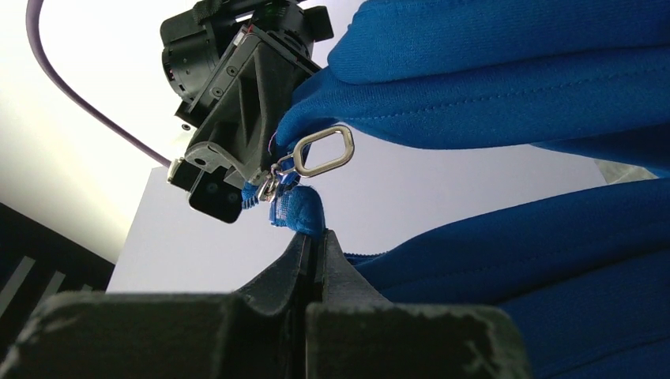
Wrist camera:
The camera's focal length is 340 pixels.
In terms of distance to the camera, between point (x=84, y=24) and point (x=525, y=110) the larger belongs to point (x=84, y=24).
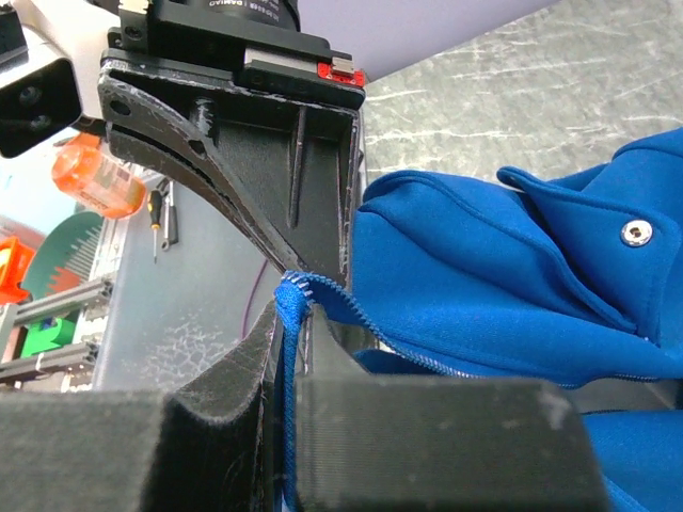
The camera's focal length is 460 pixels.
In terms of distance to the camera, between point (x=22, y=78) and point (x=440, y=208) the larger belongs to point (x=440, y=208).
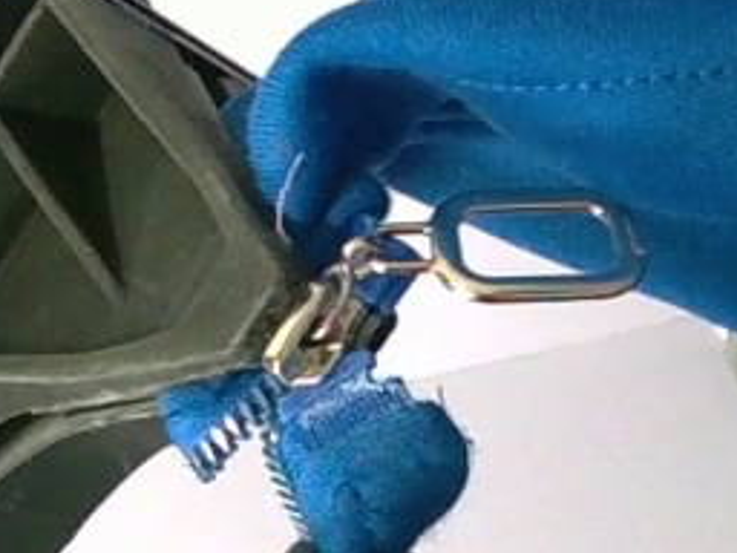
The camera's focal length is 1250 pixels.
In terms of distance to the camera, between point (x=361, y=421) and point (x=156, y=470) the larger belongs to point (x=156, y=470).
